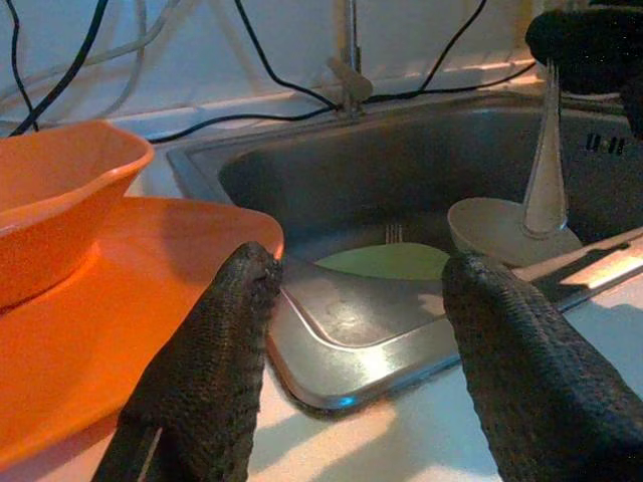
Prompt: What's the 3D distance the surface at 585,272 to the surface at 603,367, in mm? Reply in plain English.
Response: The straight-line distance between the surface at 585,272 and the surface at 603,367 is 161 mm.

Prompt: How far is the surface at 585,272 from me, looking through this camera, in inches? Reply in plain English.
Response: From the lens, the surface at 585,272 is about 7.8 in away.

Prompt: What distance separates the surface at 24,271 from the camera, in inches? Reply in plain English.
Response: Looking through the camera, the surface at 24,271 is about 7.0 in away.

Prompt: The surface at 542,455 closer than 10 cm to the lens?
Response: yes

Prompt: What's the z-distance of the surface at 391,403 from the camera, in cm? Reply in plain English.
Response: Measured from the camera, the surface at 391,403 is 14.2 cm away.

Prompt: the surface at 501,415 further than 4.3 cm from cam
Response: yes

